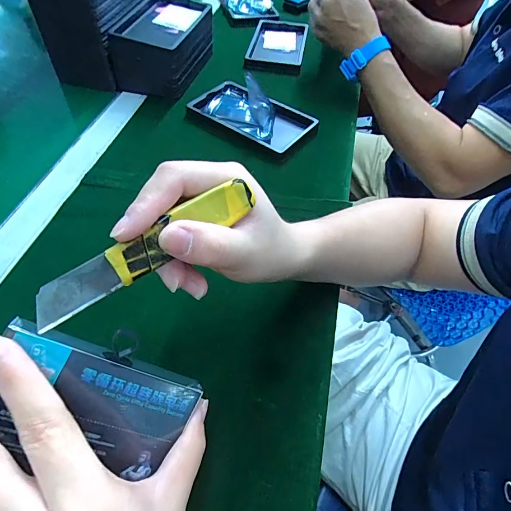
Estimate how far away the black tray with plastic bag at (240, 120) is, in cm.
47.8
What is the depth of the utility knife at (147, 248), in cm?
17.6
